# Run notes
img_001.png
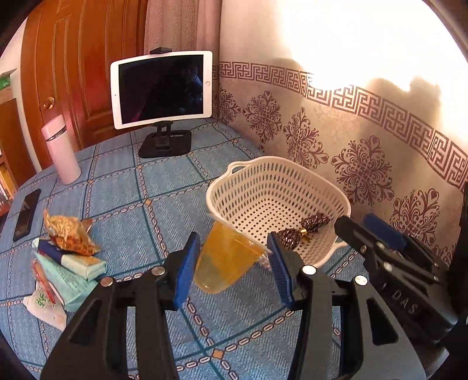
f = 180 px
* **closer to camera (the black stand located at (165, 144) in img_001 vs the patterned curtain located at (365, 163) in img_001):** patterned curtain
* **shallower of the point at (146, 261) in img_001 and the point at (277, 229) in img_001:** point at (146, 261) in img_001
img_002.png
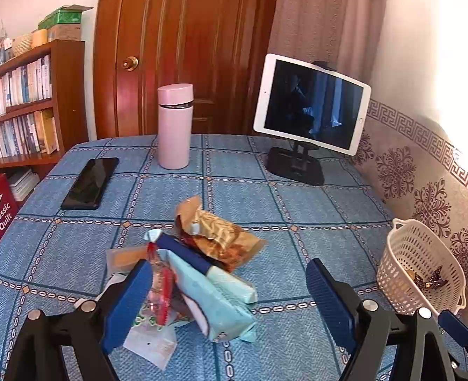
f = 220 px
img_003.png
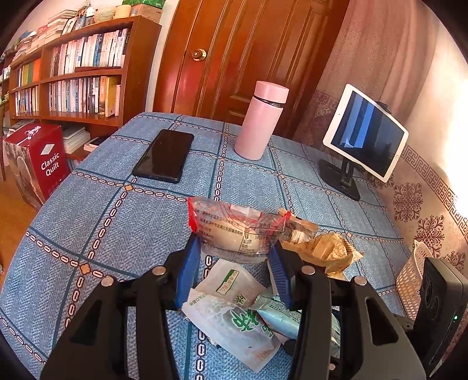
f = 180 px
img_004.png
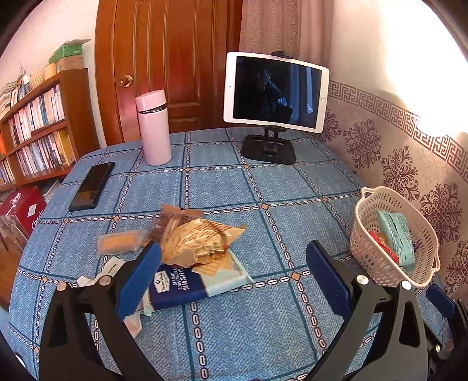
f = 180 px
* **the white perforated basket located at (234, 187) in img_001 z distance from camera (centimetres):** 25.0
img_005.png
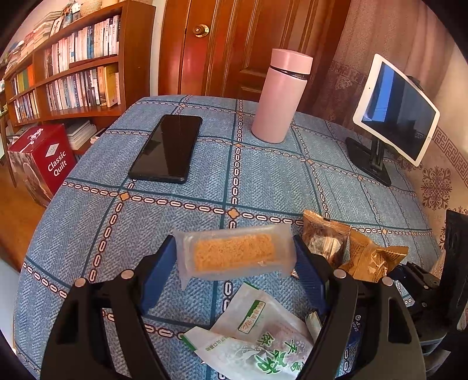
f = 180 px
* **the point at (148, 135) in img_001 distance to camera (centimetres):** 47.9
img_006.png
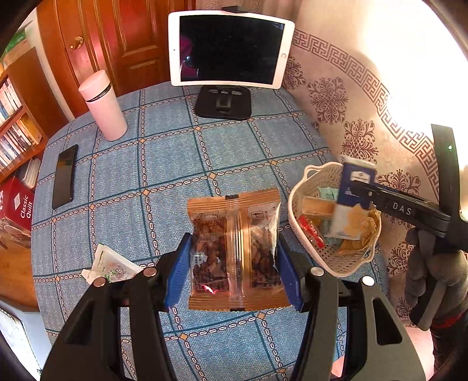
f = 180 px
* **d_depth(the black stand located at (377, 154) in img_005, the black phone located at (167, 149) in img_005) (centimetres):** 8.7
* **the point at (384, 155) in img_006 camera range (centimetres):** 23.7
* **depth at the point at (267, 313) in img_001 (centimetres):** 17.0
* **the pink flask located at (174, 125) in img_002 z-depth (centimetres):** 36.4
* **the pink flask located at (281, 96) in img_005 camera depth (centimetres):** 23.7
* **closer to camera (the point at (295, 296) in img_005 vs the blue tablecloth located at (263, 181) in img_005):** point at (295, 296) in img_005
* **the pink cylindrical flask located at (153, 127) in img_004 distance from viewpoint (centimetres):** 32.7
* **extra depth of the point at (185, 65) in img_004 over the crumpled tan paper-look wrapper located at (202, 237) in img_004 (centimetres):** 54.4
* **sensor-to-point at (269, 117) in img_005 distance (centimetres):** 26.9
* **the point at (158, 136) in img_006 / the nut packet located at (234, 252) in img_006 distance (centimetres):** 33.7
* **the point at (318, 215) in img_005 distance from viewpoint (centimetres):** 19.2
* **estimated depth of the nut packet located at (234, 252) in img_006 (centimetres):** 10.5
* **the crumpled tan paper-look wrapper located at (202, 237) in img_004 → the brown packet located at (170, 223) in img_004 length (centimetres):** 7.1
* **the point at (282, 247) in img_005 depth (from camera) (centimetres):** 10.7
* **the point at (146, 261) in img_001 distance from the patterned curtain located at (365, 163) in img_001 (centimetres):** 38.7
